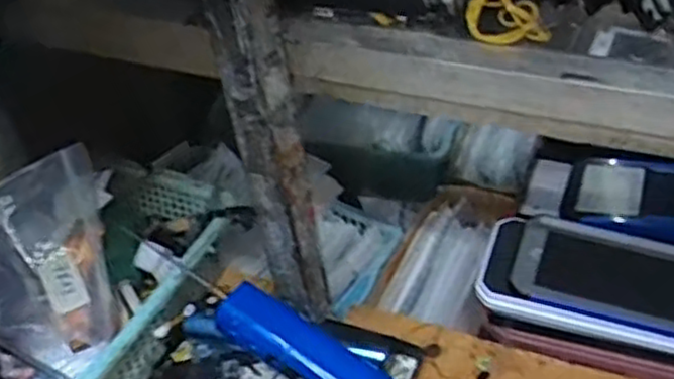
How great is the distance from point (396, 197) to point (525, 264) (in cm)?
28.5

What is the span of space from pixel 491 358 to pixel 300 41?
261 millimetres

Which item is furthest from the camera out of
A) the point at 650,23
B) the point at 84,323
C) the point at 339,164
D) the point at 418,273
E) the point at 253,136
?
the point at 339,164

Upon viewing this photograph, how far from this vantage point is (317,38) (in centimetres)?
42.6

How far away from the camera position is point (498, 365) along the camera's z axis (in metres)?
0.52

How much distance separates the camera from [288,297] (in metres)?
0.56

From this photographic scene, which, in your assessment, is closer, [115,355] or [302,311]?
[115,355]

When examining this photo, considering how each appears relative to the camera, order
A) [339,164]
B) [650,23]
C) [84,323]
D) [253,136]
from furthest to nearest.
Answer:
1. [339,164]
2. [84,323]
3. [253,136]
4. [650,23]

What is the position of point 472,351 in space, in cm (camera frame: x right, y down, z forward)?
(9.8, 11.7, 52.8)

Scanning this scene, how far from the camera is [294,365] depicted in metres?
0.48

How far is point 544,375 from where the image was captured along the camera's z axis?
1.650 ft

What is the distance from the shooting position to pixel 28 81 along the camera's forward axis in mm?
599

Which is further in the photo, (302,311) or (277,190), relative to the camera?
(302,311)

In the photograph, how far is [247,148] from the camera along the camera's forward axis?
1.526 feet

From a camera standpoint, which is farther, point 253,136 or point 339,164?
point 339,164

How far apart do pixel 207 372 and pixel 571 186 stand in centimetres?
34.1

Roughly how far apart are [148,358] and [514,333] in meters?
0.27

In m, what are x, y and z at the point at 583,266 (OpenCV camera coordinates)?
(0.191, 0.060, 0.559)

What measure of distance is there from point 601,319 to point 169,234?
337 mm

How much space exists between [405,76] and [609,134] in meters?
0.12

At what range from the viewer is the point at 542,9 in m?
0.42

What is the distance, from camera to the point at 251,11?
1.307 feet

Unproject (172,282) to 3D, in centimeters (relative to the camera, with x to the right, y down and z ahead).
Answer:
(-11.3, 6.4, 51.8)
